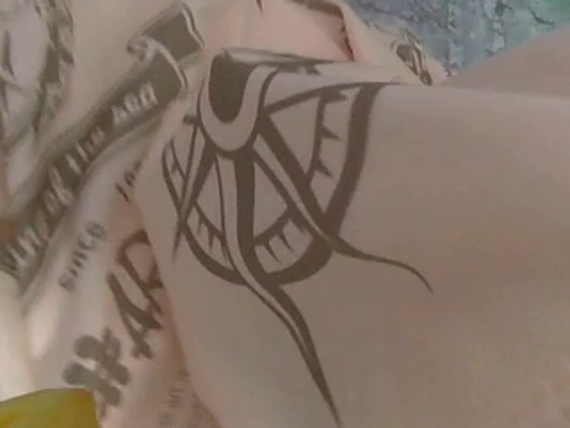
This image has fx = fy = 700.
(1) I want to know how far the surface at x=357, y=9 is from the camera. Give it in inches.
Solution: 12.0 in
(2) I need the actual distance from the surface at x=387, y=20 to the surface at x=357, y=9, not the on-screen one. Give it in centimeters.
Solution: 1.6 cm
